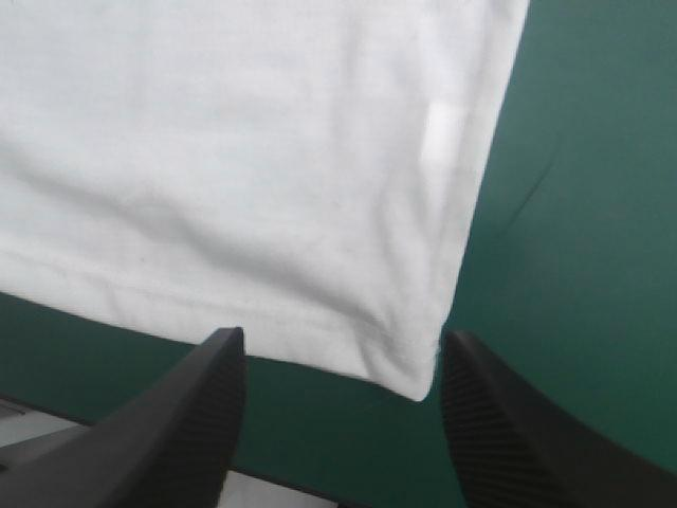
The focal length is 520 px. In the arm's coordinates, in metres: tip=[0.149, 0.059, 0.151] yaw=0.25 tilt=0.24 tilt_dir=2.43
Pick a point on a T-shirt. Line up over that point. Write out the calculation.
T-shirt: pixel (261, 166)
Going straight down, the gripper lands at: (368, 285)
Error right in the image ≈ -0.041 m
Error up in the image ≈ 0.042 m
Image right, in the arm's axes = (cos(yaw), sin(yaw)) = (cos(0.25), sin(0.25)) = (0.969, 0.247)
Image up, in the arm's axes = (-sin(yaw), cos(yaw)) = (-0.247, 0.969)
Move = error right × image right + error up × image up = -0.041 × (0.969, 0.247) + 0.042 × (-0.247, 0.969) = (-0.050, 0.031) m
New position = tip + move = (0.149, 0.059) + (-0.050, 0.031) = (0.099, 0.090) m
Distance to move = √((-0.050)² + 0.031²) = 0.059 m
Lined up before the move (within 0.02 m)? 0.059 ≥ 0.02, so no
